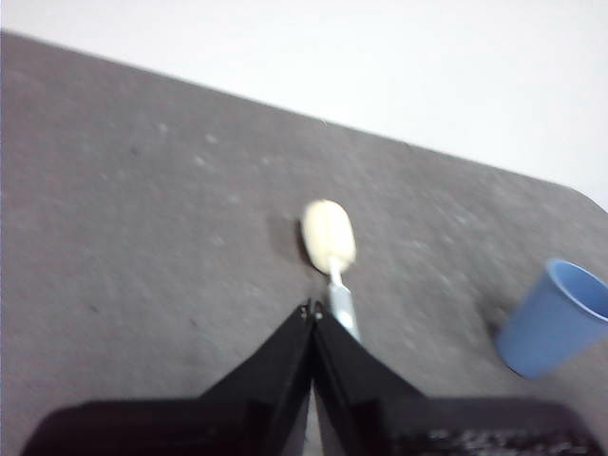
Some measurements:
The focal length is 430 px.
Looking at this frame, how far are the fingertips from the cup located at x=560, y=318?
A. 0.084 m B. 0.219 m C. 0.136 m D. 0.354 m
D
